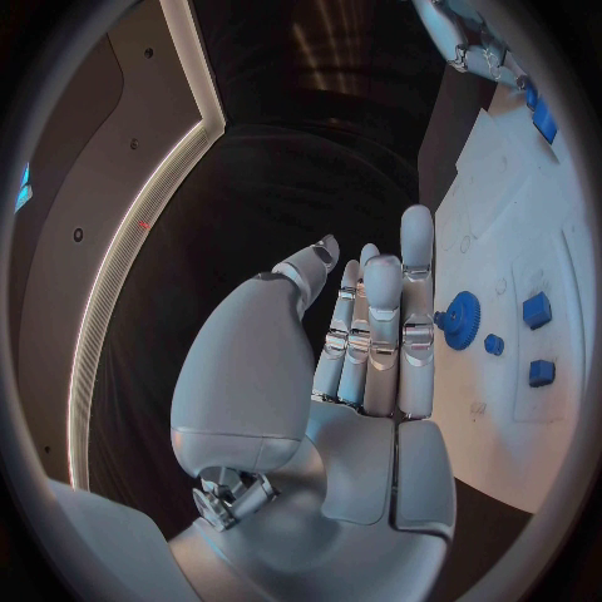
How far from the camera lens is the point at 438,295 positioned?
0.26 metres

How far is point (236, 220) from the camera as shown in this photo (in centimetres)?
75.4

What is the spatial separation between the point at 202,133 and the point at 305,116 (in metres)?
0.80

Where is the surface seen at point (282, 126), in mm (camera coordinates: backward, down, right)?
(-969, -1017, -146)

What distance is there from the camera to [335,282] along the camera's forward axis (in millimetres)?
620

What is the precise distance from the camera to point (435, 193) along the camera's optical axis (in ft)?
1.24

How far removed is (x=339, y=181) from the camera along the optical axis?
2.511ft

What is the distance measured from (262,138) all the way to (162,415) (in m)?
1.41

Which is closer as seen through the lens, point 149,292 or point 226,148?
point 149,292

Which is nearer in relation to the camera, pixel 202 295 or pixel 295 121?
pixel 202 295

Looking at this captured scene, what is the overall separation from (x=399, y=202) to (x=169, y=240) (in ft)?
4.12

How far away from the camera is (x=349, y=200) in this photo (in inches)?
28.69

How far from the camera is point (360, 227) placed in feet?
2.25

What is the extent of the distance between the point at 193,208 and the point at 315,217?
722 millimetres

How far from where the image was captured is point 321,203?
0.73 m

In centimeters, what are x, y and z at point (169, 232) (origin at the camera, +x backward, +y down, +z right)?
(-80.6, -33.7, -80.0)

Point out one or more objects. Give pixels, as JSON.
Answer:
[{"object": "block", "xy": [544, 119]}, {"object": "gear", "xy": [462, 320]}]
